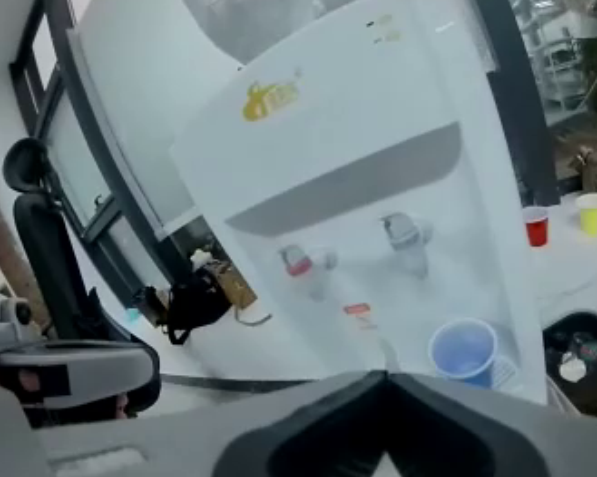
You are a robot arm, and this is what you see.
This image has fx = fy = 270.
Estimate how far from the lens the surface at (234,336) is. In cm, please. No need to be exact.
Around 98 centimetres.
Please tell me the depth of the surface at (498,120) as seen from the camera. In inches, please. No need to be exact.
The camera is 6 inches from the surface at (498,120).
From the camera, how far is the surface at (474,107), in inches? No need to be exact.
6 inches or so.
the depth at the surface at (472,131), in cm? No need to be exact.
I'd say 16 centimetres.
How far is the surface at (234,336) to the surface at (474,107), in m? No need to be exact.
Around 1.00 metres, point to point.
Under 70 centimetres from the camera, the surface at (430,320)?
Yes
